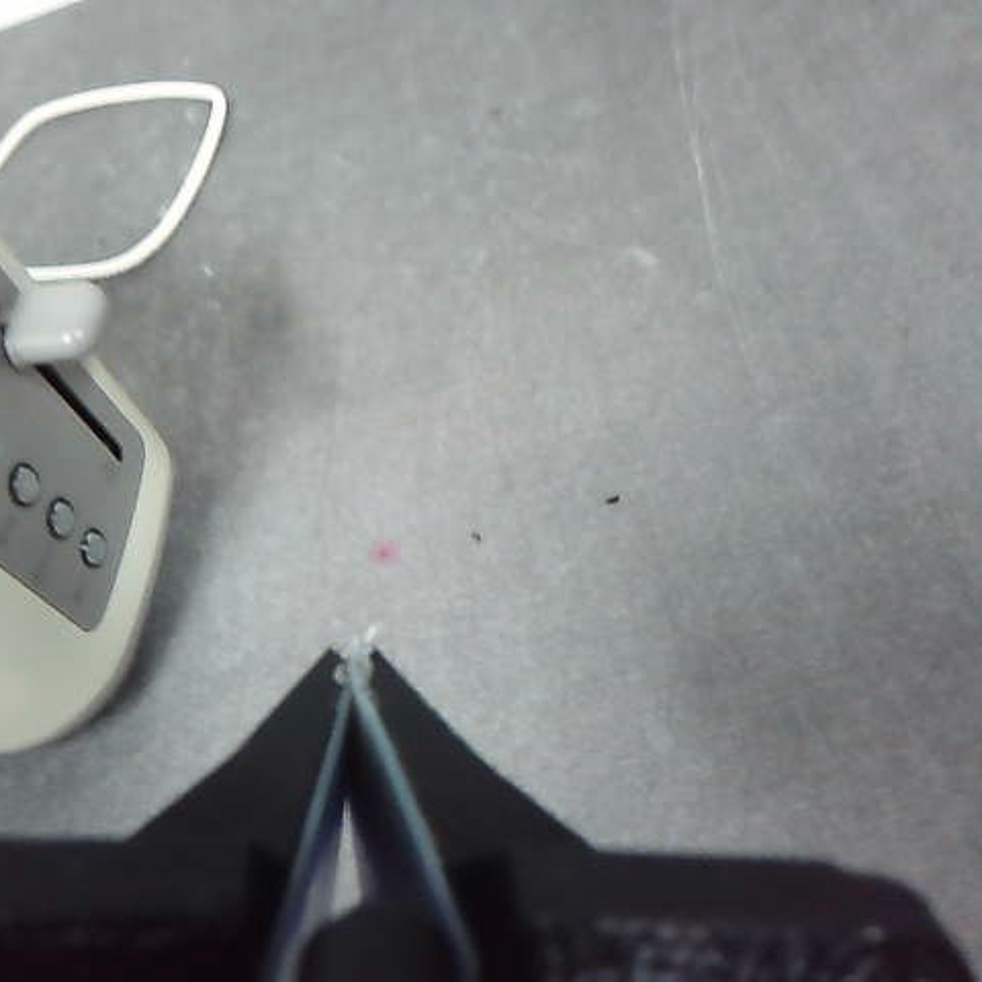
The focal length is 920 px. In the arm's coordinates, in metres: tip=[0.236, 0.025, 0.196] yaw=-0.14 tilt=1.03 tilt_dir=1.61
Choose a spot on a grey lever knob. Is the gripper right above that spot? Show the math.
Grey lever knob: at (56, 320)
Going straight down, the gripper lands at: (537, 926)
Offset right in the image ≈ -0.112 m
Offset up in the image ≈ 0.148 m
Image right, in the arm's axes = (cos(yaw), sin(yaw)) = (cos(-0.14), sin(-0.14)) = (0.990, -0.140)
Image up, in the arm's axes = (-sin(yaw), cos(yaw)) = (0.140, 0.990)
Move = offset right · image right + offset up · image up = -0.112 · (0.990, -0.140) + 0.148 · (0.140, 0.990) = (-0.090, 0.162) m
Target = tip + move = (0.236, 0.025) + (-0.090, 0.162) = (0.146, 0.187) m
Length of the move = √((-0.090)² + 0.162²) = 0.185 m
Lined up (within 0.02 m)? 0.185 ≥ 0.02, so no
